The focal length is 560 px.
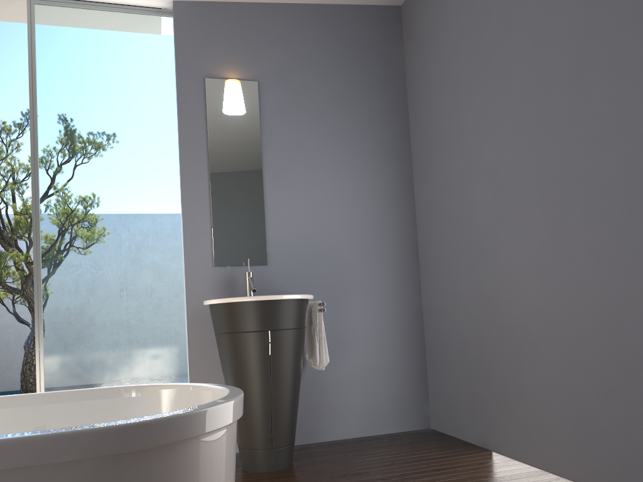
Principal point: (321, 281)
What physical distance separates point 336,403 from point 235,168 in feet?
5.69

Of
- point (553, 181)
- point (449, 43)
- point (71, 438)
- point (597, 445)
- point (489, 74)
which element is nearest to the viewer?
point (71, 438)

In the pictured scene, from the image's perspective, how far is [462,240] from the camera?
3484 millimetres

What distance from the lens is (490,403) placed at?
3261 mm

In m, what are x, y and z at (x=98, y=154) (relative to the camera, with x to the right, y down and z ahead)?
(-1.44, -0.82, 3.60)

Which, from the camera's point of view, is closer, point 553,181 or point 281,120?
point 553,181

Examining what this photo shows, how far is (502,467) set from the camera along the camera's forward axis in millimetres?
2912

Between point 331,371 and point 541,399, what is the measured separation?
4.73ft

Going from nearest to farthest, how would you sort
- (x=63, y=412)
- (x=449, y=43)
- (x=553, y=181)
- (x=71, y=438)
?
(x=71, y=438)
(x=63, y=412)
(x=553, y=181)
(x=449, y=43)

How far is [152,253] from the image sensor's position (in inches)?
144

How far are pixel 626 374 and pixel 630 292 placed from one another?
13.4 inches

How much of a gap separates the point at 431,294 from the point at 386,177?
907mm

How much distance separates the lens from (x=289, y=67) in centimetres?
390

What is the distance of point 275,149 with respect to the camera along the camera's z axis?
12.5ft

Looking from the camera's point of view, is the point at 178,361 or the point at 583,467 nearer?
the point at 583,467

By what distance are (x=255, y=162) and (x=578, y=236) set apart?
6.94 feet

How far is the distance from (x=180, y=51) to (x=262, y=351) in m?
2.11

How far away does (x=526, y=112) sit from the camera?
2847 mm

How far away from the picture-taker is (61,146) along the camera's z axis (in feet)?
11.6

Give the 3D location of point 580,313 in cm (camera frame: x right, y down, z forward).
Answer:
(118, 15, 254)

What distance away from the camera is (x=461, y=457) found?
3.16 metres

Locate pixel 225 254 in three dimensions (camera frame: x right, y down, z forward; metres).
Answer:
(-0.63, -0.18, 3.65)
